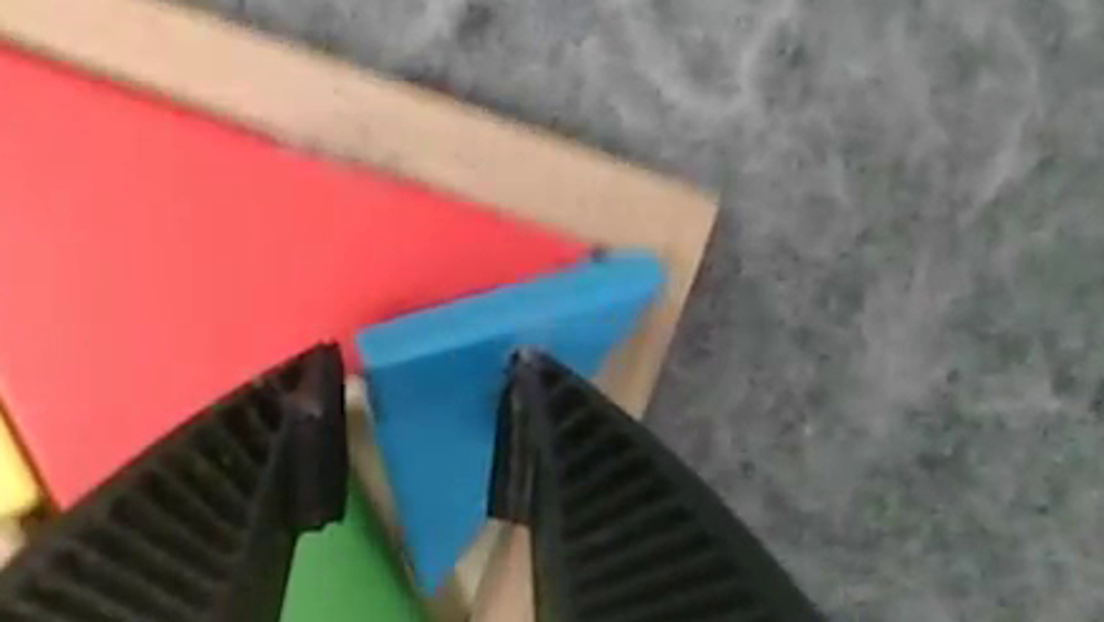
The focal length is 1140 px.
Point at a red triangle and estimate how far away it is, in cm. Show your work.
Location: (130, 251)
Opposite edges: (54, 497), (185, 112)
Size in the image = sqrt((185 - 54)^2 + (497 - 112)^2) = 407 px
Real size: about 4.7 cm
Depth = focal length * real size / size in the image = 1140 * 4.7 / 407 = 13.2 cm
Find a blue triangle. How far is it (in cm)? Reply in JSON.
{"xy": [468, 340], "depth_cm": 12.4}
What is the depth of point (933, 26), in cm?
14.4
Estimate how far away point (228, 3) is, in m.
0.143
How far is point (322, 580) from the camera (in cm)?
13.6
